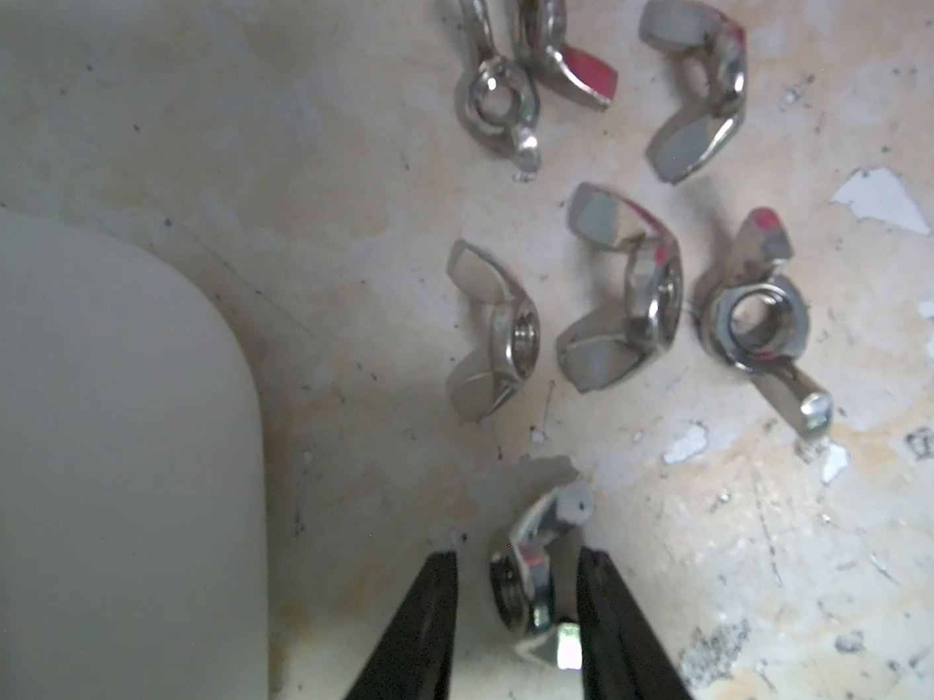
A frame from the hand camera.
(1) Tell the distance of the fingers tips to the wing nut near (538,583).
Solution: 9 millimetres.
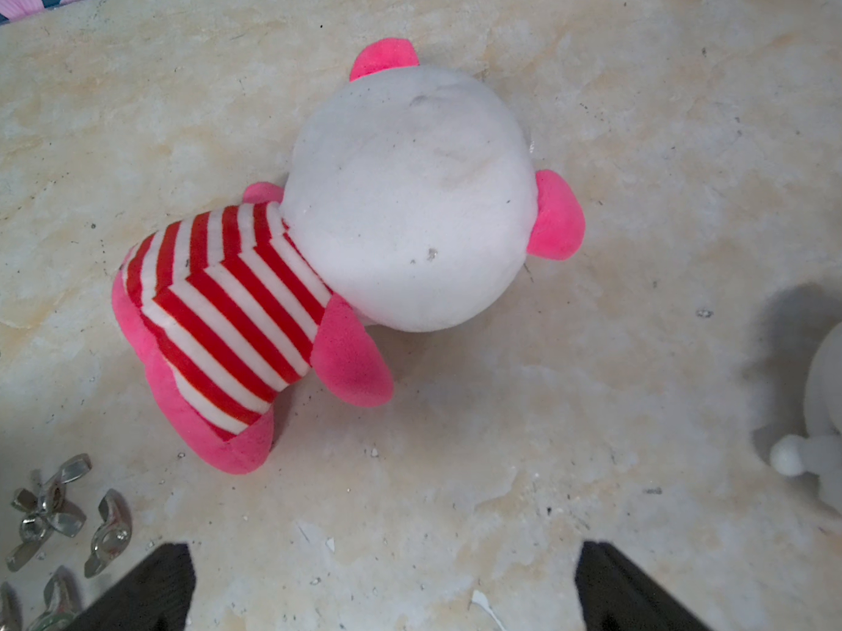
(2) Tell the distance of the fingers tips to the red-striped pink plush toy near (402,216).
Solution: 105 millimetres.
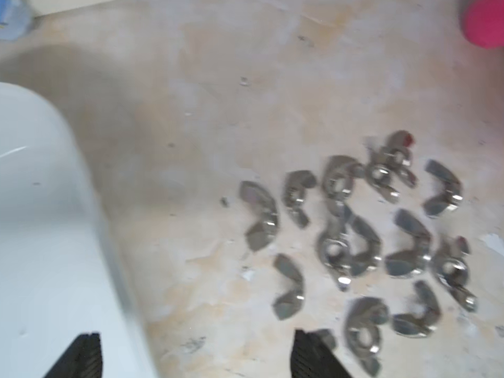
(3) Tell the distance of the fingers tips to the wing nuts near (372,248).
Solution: 165 millimetres.
